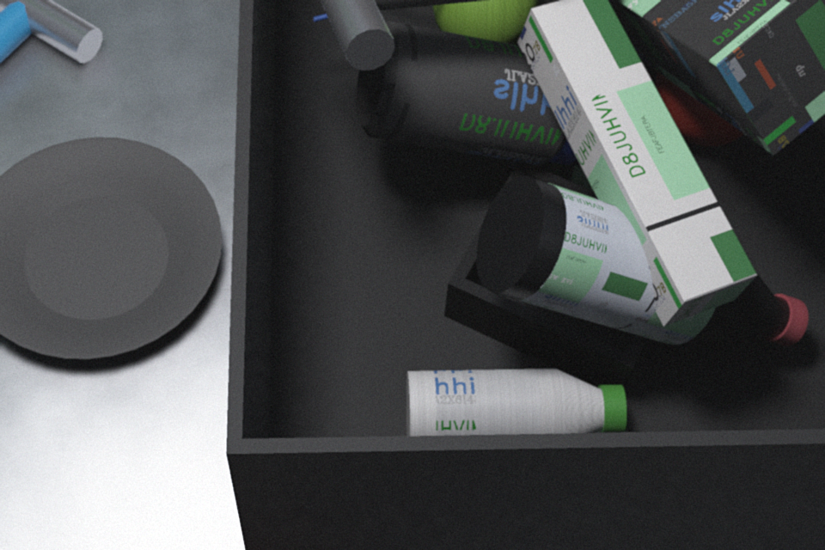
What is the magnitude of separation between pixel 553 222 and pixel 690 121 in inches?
8.54

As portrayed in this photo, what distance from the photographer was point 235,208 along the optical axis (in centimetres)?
70.5

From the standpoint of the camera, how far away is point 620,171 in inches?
31.68

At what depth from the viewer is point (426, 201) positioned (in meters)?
0.97

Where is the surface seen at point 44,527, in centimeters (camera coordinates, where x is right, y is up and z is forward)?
(-21.6, -14.8, 85.0)

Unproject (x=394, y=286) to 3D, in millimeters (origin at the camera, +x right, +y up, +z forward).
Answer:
(-11, -7, 935)

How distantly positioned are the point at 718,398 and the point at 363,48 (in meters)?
0.33

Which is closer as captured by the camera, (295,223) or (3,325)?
(3,325)

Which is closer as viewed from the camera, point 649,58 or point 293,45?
point 649,58

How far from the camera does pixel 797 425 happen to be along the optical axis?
897 millimetres

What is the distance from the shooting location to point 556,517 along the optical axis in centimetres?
72.9

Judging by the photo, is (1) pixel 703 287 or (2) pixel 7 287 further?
(2) pixel 7 287

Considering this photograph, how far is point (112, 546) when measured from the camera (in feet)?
2.77

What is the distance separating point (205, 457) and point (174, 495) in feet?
0.10

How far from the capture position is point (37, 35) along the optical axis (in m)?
1.01

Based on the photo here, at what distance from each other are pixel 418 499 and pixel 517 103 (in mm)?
286

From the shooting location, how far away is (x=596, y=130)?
0.81m
